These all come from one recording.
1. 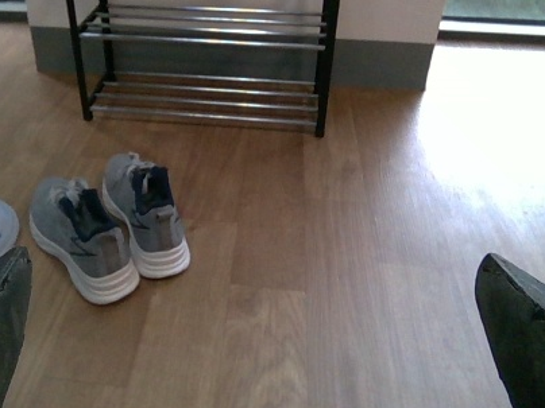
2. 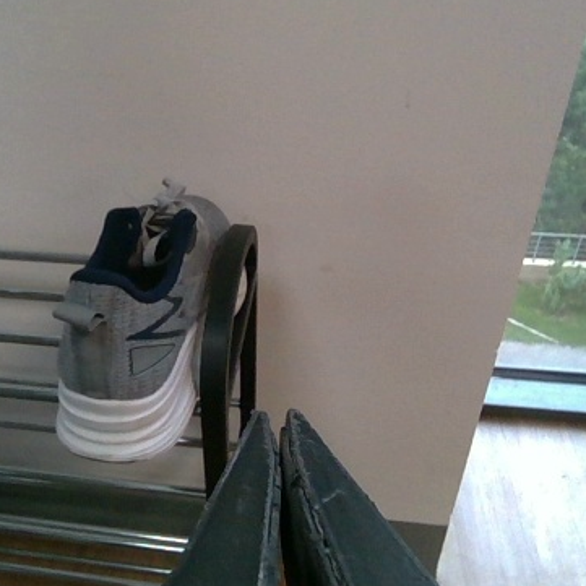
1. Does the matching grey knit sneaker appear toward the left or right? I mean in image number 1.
Left
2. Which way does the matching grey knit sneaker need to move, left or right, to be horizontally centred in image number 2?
Right
